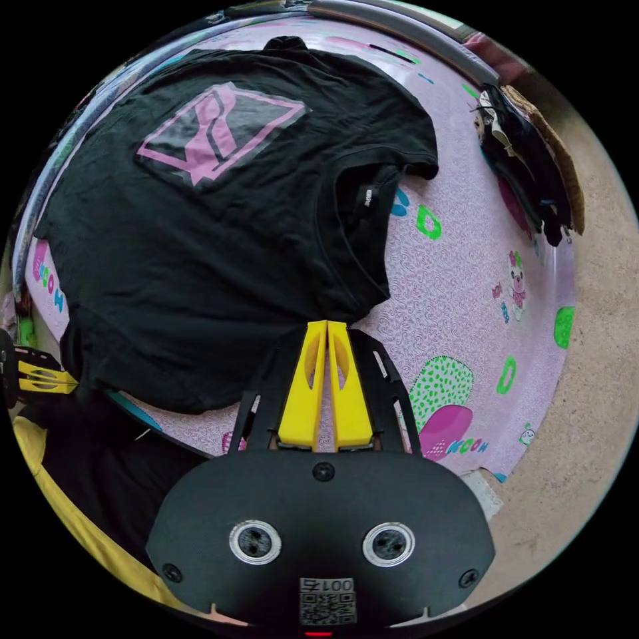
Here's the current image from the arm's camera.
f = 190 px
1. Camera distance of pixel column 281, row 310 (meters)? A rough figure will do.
0.19 m, roughly.
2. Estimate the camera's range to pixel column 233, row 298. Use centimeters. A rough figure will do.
That's 19 cm.
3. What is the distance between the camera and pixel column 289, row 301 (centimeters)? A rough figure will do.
The depth is 19 cm.
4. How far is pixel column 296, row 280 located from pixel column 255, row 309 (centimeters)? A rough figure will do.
I get 5 cm.
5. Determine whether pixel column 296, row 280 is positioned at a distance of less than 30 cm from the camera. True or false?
True
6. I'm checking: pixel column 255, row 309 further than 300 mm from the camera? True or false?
False
